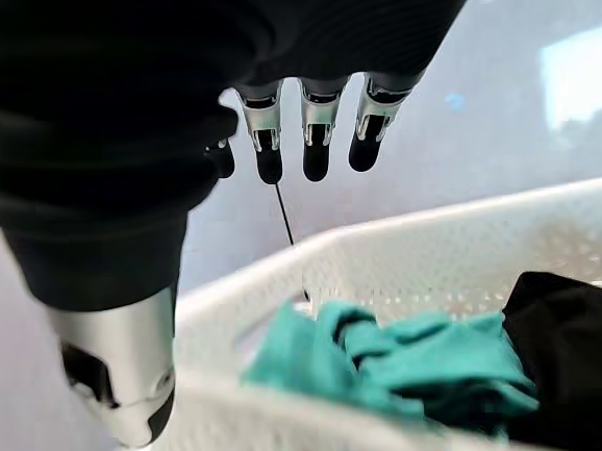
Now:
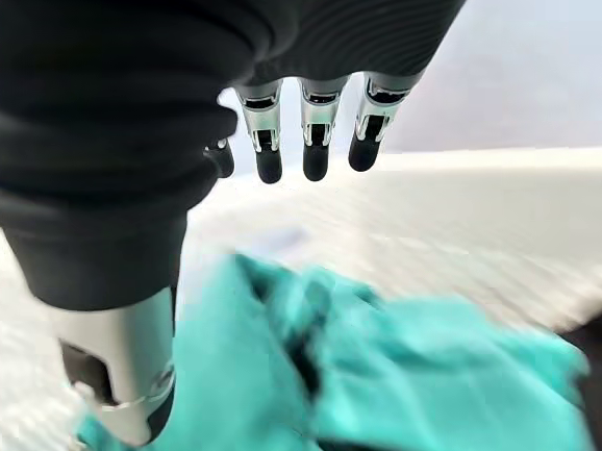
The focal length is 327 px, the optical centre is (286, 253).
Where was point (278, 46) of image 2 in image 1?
on the gripper
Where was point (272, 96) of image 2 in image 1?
on the gripper
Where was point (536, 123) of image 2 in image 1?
[399, 176]
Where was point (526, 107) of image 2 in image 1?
[388, 166]
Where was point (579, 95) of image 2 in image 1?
[421, 151]
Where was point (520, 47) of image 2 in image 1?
hidden
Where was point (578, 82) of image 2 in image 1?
[417, 142]
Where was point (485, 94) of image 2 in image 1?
hidden
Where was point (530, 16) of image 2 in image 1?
hidden
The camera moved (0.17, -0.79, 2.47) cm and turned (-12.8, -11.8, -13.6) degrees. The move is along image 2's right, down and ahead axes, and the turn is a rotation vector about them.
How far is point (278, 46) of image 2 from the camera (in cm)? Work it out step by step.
In image 1: it moves with the camera, so can't triangulate
Depth by eye ≈ 6.3 cm
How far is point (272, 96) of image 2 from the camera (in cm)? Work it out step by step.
In image 1: it moves with the camera, so can't triangulate
Depth by eye ≈ 12.3 cm
